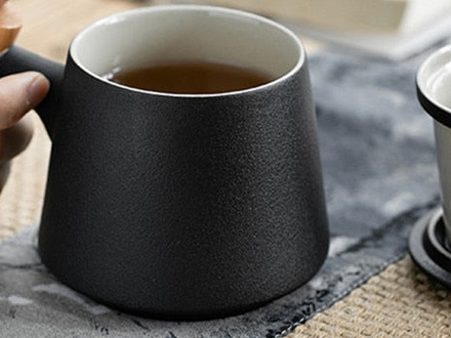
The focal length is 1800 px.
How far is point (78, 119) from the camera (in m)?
0.605
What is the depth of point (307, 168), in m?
0.614
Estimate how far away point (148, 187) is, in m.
0.591
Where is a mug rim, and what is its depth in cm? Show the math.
Pixel: (187, 9)
Endpoints: (70, 42), (305, 50)
Apparent size = sqrt((305 - 70)**2 + (50 - 42)**2) = 235 px
Physical size ~ 8.3 cm
Distance = focal length * physical size / apparent size = 1800 * 8.3 / 235 = 63.6 cm
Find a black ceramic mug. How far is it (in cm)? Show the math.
Pixel: (181, 166)
Endpoints: (122, 14), (233, 313)
Apparent size = sqrt((233 - 122)**2 + (313 - 14)**2) = 319 px
Physical size ~ 10.6 cm
Distance = focal length * physical size / apparent size = 1800 * 10.6 / 319 = 59.8 cm
